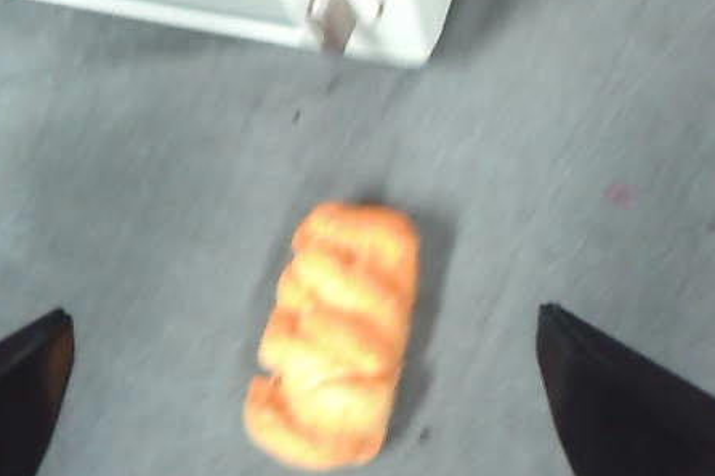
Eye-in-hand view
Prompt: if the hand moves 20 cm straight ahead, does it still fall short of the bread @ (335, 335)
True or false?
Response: false

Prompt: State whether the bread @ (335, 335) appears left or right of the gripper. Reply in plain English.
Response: That's right.

